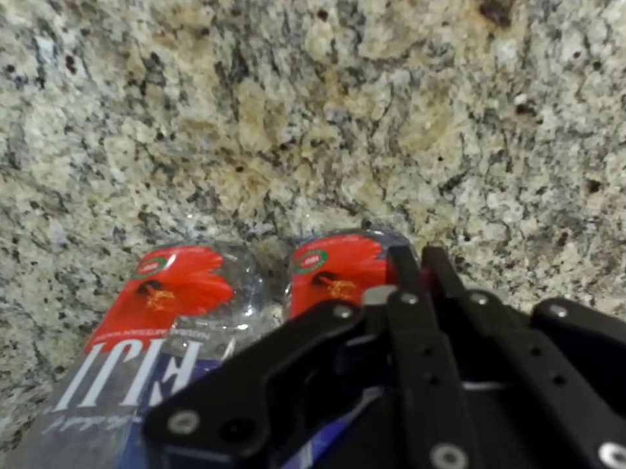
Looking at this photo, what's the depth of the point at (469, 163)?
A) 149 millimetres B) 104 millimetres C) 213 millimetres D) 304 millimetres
C) 213 millimetres
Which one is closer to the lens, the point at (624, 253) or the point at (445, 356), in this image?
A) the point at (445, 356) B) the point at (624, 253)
A) the point at (445, 356)
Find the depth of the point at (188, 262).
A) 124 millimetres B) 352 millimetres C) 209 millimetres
C) 209 millimetres
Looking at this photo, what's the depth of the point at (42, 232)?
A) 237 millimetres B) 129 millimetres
A) 237 millimetres
